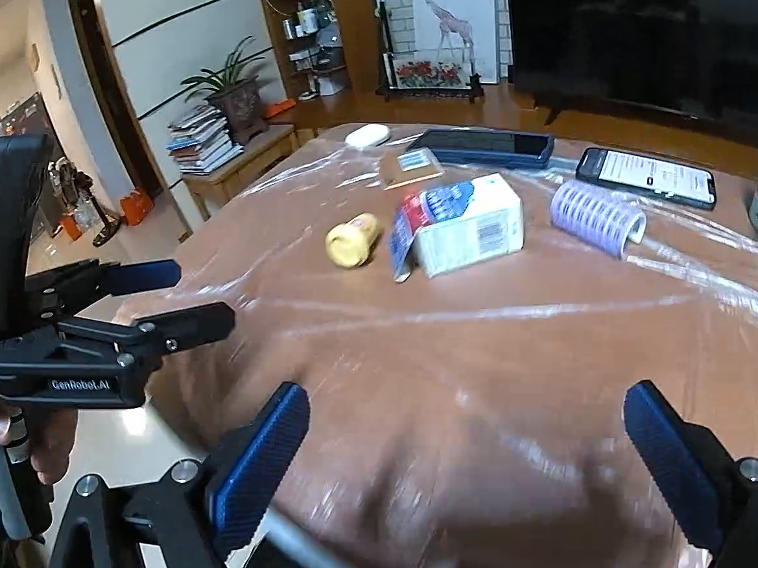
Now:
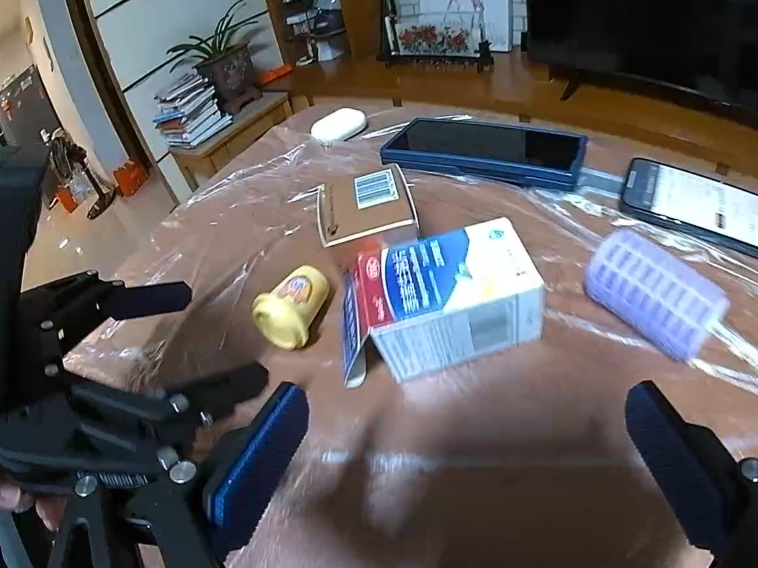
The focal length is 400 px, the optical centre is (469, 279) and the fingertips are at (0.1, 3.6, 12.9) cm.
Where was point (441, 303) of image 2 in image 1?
[460, 213]
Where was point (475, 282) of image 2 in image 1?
[480, 203]
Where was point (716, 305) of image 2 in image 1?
[634, 215]
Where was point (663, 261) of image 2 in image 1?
[599, 194]
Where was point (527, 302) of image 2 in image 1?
[512, 215]
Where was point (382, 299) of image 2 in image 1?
[423, 215]
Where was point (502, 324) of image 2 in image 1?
[497, 231]
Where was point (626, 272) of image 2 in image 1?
[574, 202]
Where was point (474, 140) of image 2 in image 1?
[475, 140]
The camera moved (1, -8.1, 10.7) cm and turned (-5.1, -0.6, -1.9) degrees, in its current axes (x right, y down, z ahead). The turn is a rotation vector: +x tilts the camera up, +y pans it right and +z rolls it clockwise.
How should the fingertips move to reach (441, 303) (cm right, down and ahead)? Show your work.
Match in image 1: (460, 213)
Lens distortion: small
Corrected for the turn = (460, 213) rotated by (5.1, 0.6, 1.9) degrees = (467, 176)
Disparity in y = 176 - 303 = -127 px
Pixels from centre = 176 - 279 = -103 px
Depth = (focal length × move down - pixels from centre × move ahead) / disparity = (400 × (-8.1) - (-103) × 10.7) / (-127) = (-3240 - (-1102.1)) / (-127) = -2137.9 / (-127) = 16.8 cm
Right of the camera = (x - centre x) × depth / focal length = (441 - 469) × 16.8 / 400 = -1.2 cm
Down from the camera = (y - centre y) × depth / focal length = (303 - 279) × 16.8 / 400 = 1.0 cm
From the fingertips = (right, down, depth) - fingertips = (-1.2, 1.0, 16.8) - (0.1, 3.6, 12.9) = (-1.3, -2.6, 3.9) cm
Is that point where the fingertips would close? no
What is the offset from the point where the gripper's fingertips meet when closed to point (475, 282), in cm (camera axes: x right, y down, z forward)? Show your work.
Match in image 1: (480, 203)
Lens distortion: small
Corrected for the turn = (480, 203) rotated by (5.1, 0.6, 1.9) degrees = (488, 166)
Disparity in y = 166 - 282 = -116 px
Pixels from centre = 166 - 279 = -113 px
Depth = (focal length × move down - pixels from centre × move ahead) / disparity = (400 × (-8.1) - (-113) × 10.7) / (-116) = (-3240 - (-1209.1)) / (-116) = -2030.9 / (-116) = 17.5 cm
Right of the camera = (x - centre x) × depth / focal length = (475 - 469) × 17.5 / 400 = 0.3 cm
Down from the camera = (y - centre y) × depth / focal length = (282 - 279) × 17.5 / 400 = 0.1 cm
From the fingertips = (right, down, depth) - fingertips = (0.3, 0.1, 17.5) - (0.1, 3.6, 12.9) = (0.2, -3.5, 4.6) cm
Is that point where the fingertips would close? no
